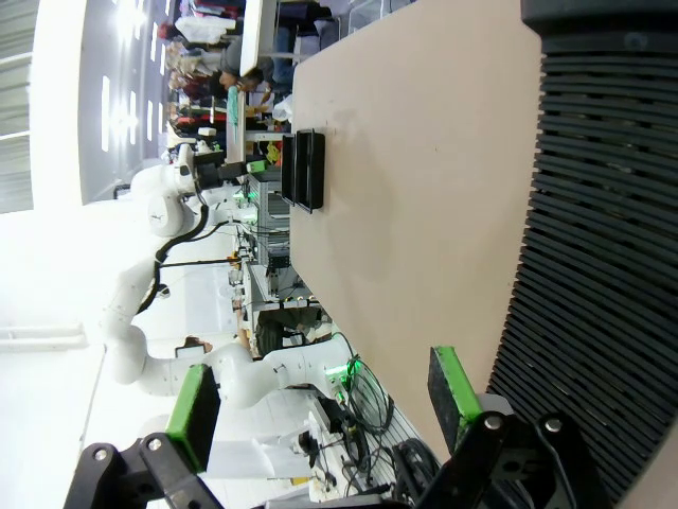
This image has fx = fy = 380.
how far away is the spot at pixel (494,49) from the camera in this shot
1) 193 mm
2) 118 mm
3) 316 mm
3
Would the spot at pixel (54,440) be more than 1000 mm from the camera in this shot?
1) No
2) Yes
2
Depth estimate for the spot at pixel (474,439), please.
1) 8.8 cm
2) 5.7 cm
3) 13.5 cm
1
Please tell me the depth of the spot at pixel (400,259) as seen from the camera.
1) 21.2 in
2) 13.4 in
1
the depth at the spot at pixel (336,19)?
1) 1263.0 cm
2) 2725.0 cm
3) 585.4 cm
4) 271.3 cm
4
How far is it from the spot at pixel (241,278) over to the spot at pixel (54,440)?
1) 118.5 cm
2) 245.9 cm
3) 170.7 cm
2
